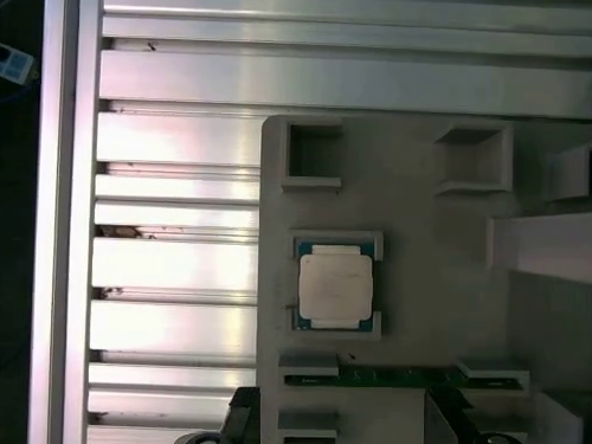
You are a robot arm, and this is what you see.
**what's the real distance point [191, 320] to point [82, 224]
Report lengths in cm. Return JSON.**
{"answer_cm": 9.2}

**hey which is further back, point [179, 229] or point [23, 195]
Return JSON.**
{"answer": "point [23, 195]"}

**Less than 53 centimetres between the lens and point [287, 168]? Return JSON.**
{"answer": true}

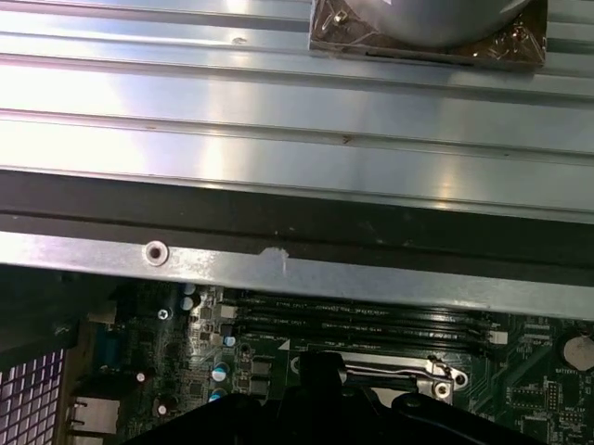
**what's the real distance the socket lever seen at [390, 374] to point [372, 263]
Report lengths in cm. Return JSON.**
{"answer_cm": 16.5}

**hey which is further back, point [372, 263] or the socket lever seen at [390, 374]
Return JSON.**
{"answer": "socket lever seen at [390, 374]"}

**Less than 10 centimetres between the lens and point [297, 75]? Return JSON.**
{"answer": false}

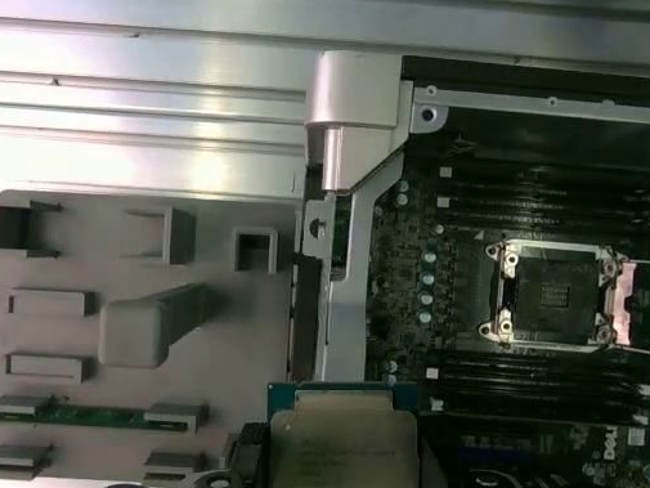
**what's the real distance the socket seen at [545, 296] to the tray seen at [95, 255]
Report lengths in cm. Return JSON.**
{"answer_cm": 32.1}

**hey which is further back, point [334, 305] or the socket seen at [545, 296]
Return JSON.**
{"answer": "socket seen at [545, 296]"}

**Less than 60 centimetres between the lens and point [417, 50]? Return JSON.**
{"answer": true}

